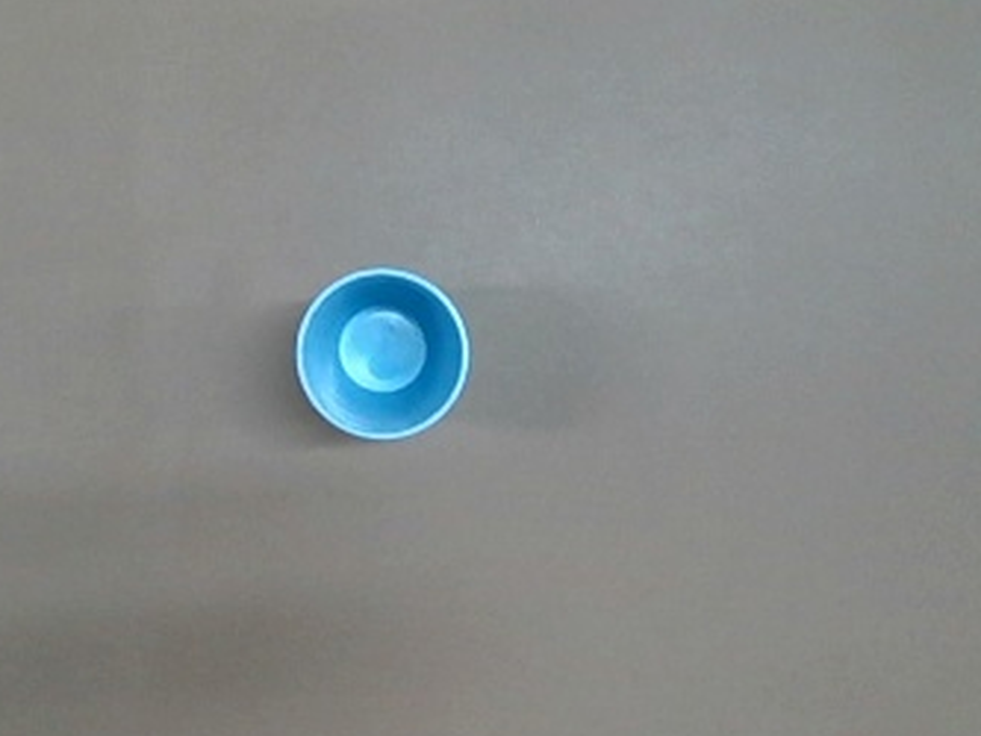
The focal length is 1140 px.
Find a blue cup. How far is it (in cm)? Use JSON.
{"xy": [384, 348], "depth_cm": 61.7}
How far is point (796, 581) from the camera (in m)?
0.633
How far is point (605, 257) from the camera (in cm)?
62.0
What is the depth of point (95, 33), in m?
0.613
